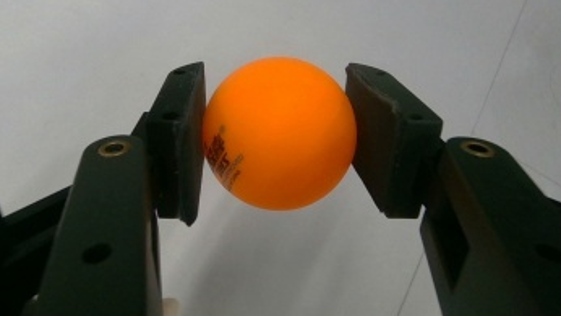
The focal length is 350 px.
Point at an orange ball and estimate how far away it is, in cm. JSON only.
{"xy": [278, 120], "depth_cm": 7.9}
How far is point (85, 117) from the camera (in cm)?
16.9
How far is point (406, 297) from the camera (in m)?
0.149
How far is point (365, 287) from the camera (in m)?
0.149
